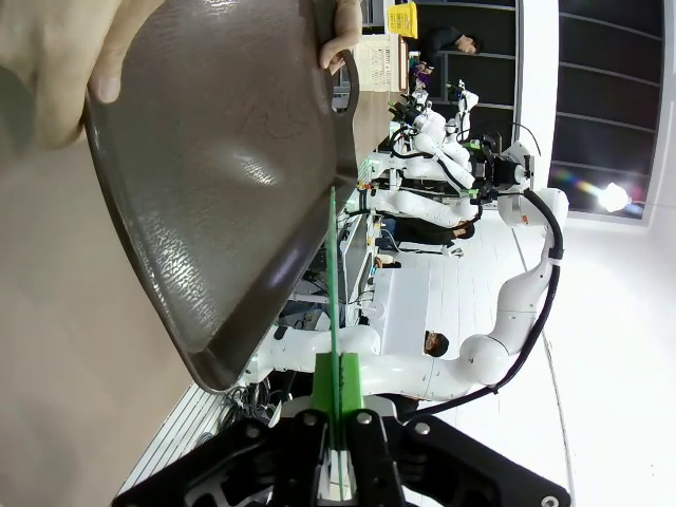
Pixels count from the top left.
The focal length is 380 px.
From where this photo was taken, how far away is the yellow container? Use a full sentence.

The yellow container has a depth from the camera of 212.3 cm.

